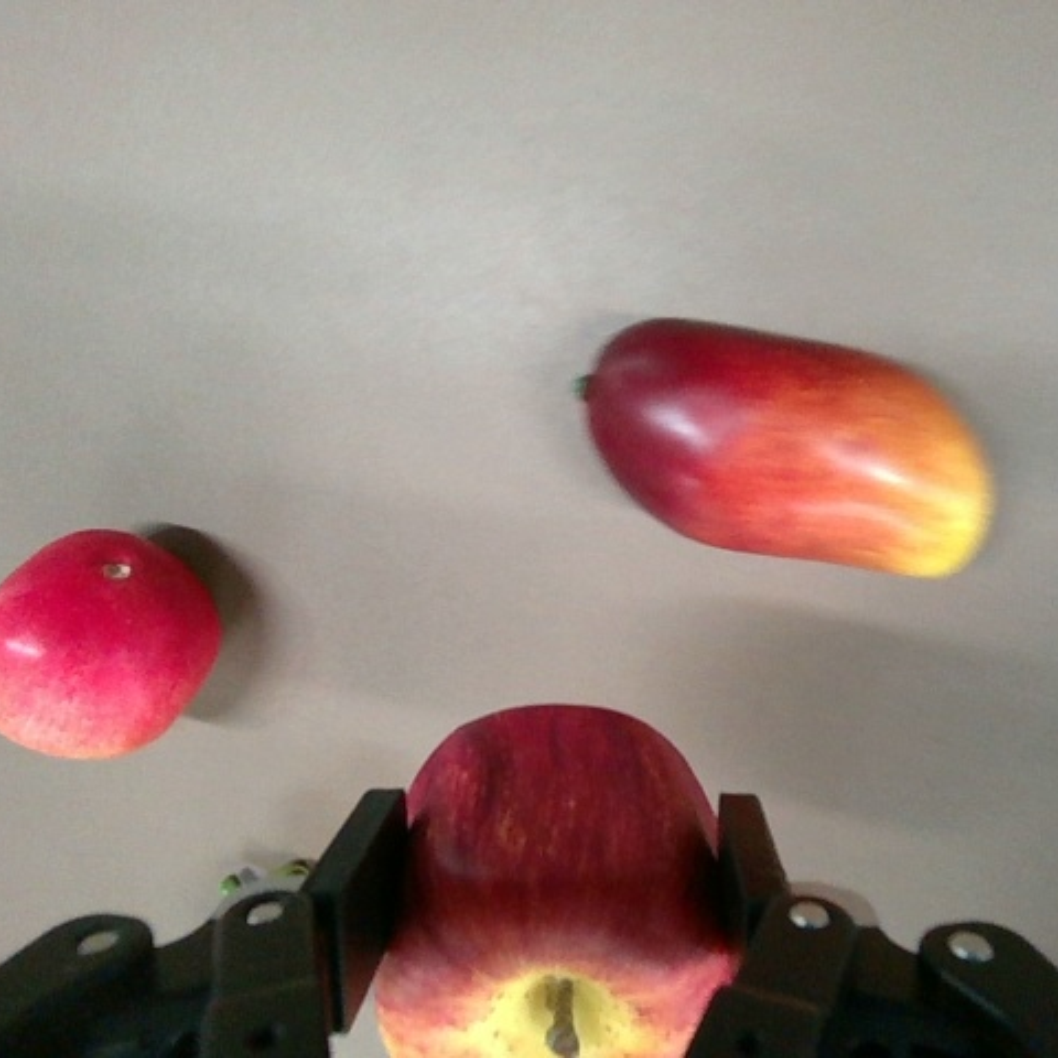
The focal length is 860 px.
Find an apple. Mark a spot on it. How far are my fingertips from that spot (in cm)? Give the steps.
Where the fingertips would meet: pixel (559, 861), depth ≈ 16.4 cm
Apple: pixel (552, 849), depth ≈ 13.6 cm
Forward = object depth - fingertip depth = 13.6 - 16.4 = -2.8 cm
Right of the fingertips ≈ 0.1 cm
Down from the fingertips ≈ -1.3 cm
Straight-line distance = √(forward² + right² + down²) = √((-2.8)² + 0.1² + (-1.3)²) = 3.1 cm
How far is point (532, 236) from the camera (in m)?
0.276
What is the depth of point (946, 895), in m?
0.306
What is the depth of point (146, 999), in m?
0.103
